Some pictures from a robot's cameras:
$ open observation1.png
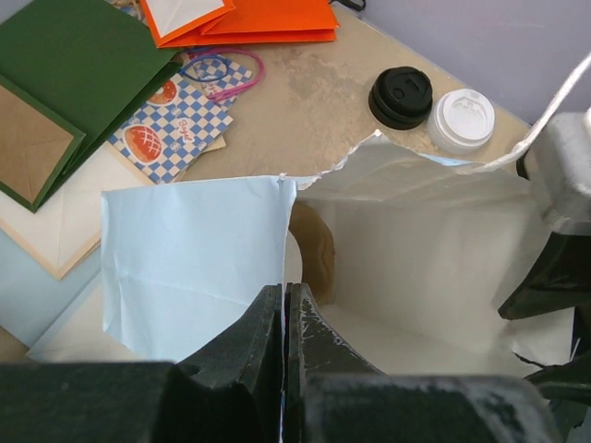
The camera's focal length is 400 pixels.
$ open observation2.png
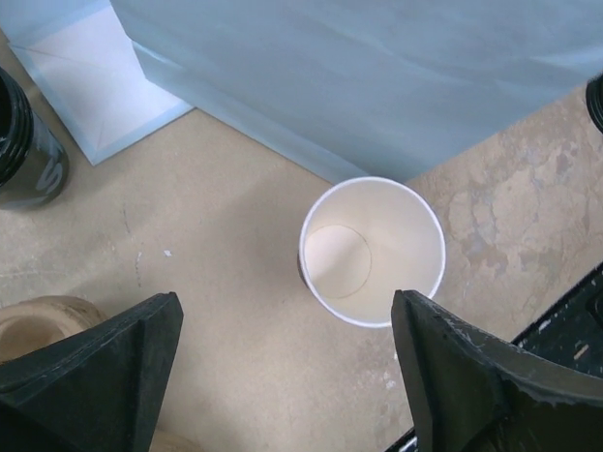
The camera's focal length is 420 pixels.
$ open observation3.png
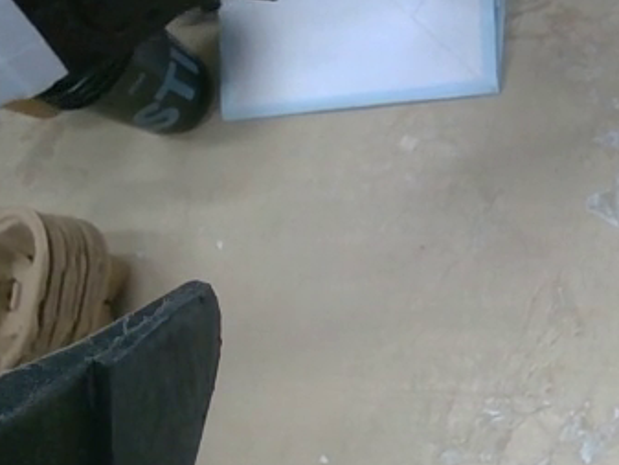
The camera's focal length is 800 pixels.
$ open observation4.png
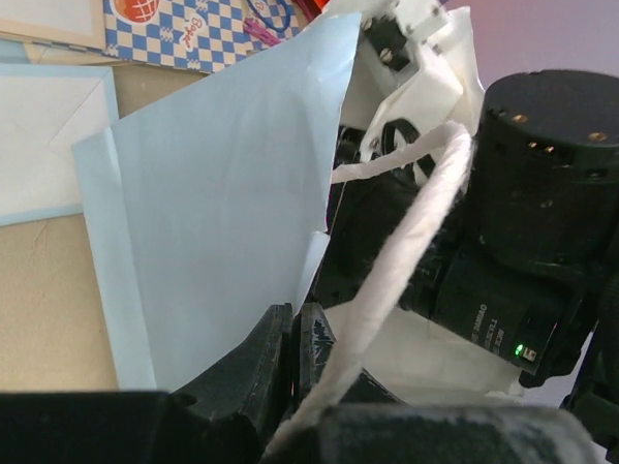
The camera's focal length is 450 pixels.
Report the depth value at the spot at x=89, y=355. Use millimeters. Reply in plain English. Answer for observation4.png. About 351 millimetres.
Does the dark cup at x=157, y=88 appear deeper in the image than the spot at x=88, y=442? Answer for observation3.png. Yes.
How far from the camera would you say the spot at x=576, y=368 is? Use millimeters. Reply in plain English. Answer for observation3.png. Maybe 415 millimetres.
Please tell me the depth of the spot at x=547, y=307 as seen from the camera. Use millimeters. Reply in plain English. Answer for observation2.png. The camera is 371 millimetres from the spot at x=547, y=307.
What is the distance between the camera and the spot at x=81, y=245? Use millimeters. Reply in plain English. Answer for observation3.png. Approximately 545 millimetres.
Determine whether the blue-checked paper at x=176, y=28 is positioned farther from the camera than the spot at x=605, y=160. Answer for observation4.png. Yes.
